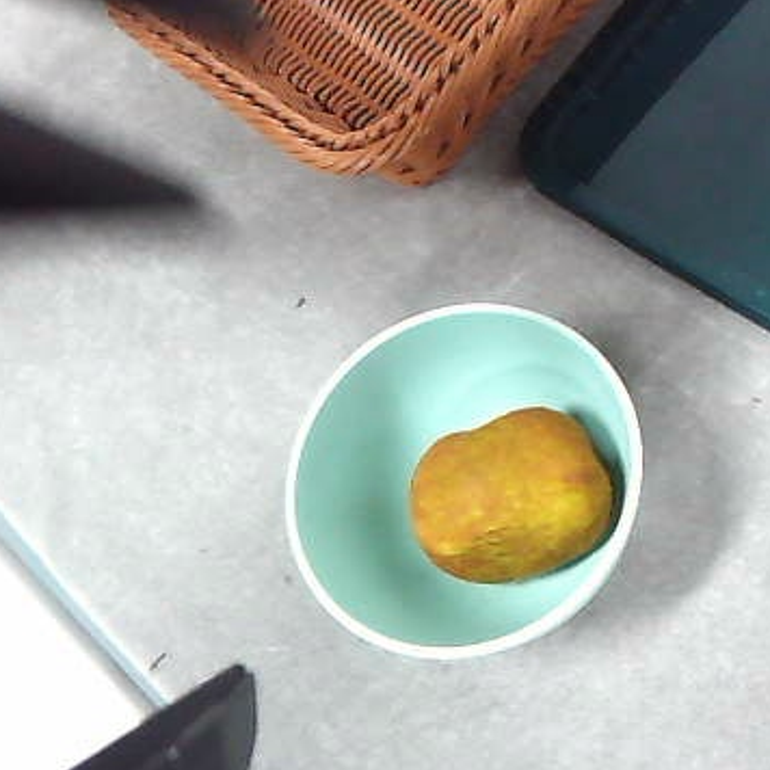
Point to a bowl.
(x=357, y=487)
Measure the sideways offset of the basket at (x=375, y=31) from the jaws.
Just about 2.7 in left.
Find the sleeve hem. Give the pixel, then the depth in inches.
There isn't a sleeve hem in this view.
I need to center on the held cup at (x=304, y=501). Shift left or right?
I'd need a view that shows the held cup, and this one doesn't.
